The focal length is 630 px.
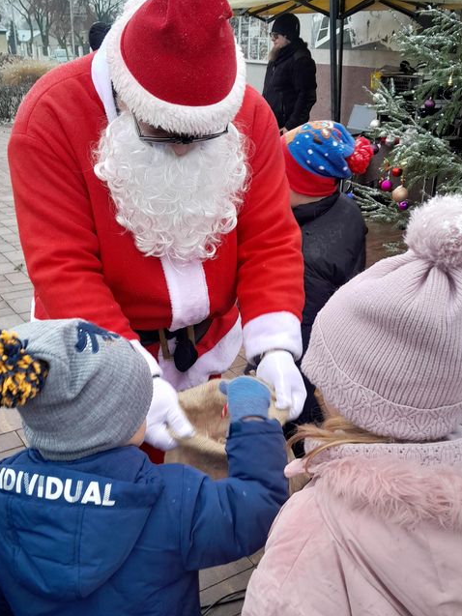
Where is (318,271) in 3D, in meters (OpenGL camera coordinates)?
(0.37, 0.15, -2.65)

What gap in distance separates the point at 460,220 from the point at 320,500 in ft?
1.75

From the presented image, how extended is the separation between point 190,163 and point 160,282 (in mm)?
336

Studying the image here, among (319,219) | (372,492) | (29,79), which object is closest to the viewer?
(372,492)

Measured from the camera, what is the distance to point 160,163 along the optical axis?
1697mm

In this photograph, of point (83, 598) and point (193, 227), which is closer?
point (83, 598)

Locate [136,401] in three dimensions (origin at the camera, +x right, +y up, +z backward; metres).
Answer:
(-0.18, -0.18, -1.23)

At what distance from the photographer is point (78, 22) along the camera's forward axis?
4618cm

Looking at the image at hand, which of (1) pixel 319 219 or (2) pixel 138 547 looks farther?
(1) pixel 319 219

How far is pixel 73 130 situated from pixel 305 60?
19.3 ft

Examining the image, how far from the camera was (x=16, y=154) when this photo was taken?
1.62 m

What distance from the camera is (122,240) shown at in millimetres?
1705

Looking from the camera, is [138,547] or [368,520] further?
[138,547]

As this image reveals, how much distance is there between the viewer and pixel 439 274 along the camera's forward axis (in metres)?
1.02

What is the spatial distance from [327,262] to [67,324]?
5.48 ft

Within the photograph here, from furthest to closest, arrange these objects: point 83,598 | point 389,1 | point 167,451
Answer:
point 389,1 > point 167,451 > point 83,598

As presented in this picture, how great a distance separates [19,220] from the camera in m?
1.65

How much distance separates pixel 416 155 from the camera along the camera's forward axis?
4.23 metres

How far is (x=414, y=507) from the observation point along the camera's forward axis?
99cm

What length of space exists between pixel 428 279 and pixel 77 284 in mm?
919

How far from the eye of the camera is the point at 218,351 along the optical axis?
6.56ft

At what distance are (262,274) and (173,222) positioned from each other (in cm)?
32

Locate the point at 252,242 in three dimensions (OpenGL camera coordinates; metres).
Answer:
(0.07, 0.20, -1.89)
